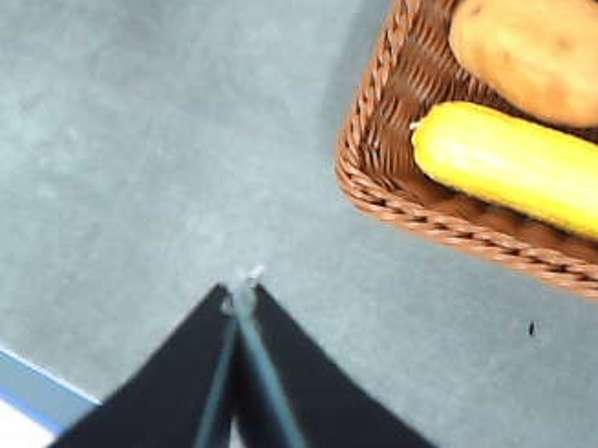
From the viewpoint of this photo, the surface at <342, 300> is 17 in away.
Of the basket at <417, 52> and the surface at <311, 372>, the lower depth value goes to the surface at <311, 372>.
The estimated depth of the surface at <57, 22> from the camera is 22 in.
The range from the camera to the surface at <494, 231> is 14 in.
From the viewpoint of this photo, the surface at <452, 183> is 15 in away.
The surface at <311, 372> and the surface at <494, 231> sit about 11 in from each other.
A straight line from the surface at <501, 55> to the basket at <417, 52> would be 2 in long.
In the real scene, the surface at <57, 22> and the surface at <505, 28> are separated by 13 in, point to point.
